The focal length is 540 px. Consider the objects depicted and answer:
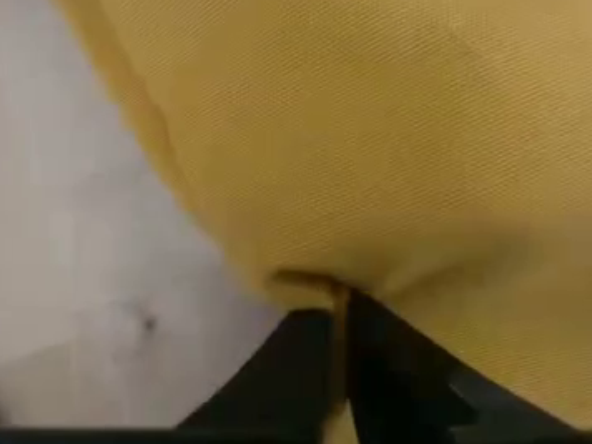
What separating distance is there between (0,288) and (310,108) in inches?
3.00

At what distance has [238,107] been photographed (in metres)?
0.114

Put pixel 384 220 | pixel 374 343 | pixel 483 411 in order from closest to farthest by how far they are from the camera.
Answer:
pixel 483 411
pixel 374 343
pixel 384 220

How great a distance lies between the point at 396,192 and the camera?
109 millimetres

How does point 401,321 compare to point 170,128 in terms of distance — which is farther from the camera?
point 170,128

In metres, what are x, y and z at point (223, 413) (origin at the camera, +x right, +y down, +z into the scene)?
(-0.008, 0.021, 0.060)

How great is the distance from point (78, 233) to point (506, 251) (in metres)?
0.090

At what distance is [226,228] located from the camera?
0.114m

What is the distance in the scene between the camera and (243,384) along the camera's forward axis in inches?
2.64

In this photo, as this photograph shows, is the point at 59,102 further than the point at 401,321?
Yes

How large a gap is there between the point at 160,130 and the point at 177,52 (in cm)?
1.7

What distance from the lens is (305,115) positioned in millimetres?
112

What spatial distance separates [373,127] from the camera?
110 millimetres

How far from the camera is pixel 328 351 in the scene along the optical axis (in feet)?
0.261

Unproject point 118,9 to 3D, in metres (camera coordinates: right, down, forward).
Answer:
(-0.039, -0.047, 0.117)

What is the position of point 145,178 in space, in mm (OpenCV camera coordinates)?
(-33, -9, 117)

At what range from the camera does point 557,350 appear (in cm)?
11.1

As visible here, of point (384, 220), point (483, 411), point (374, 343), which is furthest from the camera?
point (384, 220)

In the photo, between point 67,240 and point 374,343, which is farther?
point 67,240

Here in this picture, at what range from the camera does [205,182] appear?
0.115 metres

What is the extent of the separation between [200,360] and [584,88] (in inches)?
3.85

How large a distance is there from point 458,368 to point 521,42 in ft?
0.241
